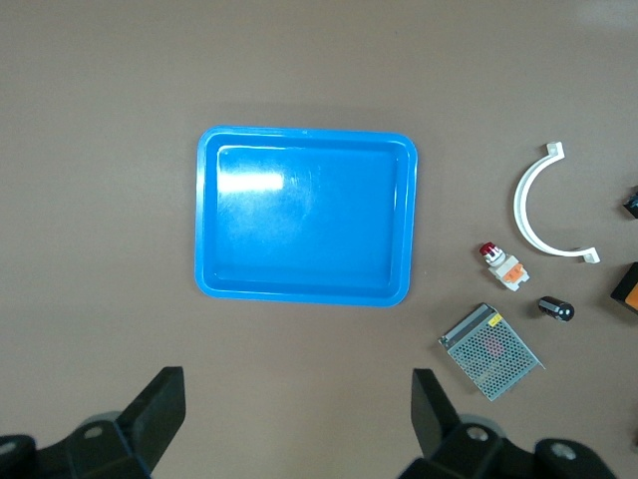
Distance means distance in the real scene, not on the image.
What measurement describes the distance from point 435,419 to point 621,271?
67.5 centimetres

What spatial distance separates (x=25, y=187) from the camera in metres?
0.623

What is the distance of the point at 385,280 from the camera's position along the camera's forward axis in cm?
62.6

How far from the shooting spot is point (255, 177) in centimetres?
61.5

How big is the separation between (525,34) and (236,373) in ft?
2.328

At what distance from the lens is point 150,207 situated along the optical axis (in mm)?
623

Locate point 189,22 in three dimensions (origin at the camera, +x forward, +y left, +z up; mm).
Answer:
(598, 207, 346)

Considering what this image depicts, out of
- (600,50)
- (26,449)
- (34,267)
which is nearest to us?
(26,449)

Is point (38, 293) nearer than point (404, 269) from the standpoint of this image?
No

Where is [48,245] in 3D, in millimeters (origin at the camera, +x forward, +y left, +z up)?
(631, 451, -4)

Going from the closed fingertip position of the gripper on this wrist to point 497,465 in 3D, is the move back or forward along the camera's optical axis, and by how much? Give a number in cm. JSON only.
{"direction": "back", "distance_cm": 6.8}

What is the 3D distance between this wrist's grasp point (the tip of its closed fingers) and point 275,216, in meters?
0.473

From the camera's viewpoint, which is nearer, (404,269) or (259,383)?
(404,269)

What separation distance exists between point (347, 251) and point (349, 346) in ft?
0.516

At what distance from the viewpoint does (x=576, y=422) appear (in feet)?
2.107

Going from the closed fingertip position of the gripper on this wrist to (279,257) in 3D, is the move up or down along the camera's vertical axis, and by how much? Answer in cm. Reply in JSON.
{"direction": "up", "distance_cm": 3.9}

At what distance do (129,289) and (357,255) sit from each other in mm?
380

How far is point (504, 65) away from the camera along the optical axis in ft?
1.954

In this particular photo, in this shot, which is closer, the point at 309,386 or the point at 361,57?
the point at 361,57

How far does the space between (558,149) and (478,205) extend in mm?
141

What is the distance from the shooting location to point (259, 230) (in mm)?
622

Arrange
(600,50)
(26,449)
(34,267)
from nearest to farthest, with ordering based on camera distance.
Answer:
(26,449) < (600,50) < (34,267)

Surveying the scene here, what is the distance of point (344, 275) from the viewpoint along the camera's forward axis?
2.055ft

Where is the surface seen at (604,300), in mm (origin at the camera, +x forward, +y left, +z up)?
(624, -461, -93)

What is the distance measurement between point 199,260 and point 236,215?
92 mm

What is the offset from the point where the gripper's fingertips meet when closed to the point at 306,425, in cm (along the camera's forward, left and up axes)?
(48.6, 1.6, -24.5)

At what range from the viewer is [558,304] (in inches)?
22.85
